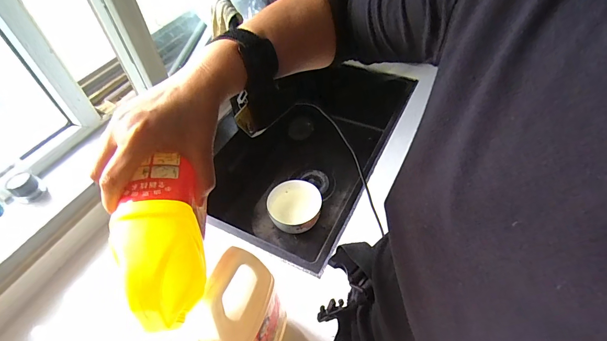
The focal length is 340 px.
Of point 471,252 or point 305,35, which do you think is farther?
point 305,35

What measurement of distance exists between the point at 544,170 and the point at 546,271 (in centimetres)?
5.5

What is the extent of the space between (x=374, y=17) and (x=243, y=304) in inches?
13.63

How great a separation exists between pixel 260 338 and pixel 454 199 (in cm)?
32.4

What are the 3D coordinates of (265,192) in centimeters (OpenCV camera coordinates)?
(-11.2, 6.4, 99.2)

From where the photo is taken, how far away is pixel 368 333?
0.39 metres

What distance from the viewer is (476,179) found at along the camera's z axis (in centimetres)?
22.5

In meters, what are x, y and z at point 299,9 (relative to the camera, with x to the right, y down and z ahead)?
(-0.004, -0.166, 0.347)

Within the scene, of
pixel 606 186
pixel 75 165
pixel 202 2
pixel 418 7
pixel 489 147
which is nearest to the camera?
pixel 606 186

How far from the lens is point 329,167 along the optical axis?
3.372 ft

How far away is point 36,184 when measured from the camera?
2.173 ft

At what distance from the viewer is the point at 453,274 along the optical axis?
23.9 centimetres

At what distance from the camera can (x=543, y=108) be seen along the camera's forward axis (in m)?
0.19

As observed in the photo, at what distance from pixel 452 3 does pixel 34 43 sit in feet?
2.40

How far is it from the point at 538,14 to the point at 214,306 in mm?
379

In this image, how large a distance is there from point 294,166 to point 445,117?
74.8cm

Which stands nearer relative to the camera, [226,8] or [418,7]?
[418,7]

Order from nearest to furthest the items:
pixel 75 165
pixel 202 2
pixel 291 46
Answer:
pixel 291 46 → pixel 75 165 → pixel 202 2

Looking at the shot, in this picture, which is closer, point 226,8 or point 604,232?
point 604,232

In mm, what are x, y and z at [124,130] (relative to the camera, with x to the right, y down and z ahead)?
(-146, -33, 273)

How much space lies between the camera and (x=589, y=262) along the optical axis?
0.17 m

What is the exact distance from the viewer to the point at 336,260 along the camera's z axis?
43.0 cm

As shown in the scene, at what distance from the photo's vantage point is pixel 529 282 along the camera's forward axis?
0.19 metres
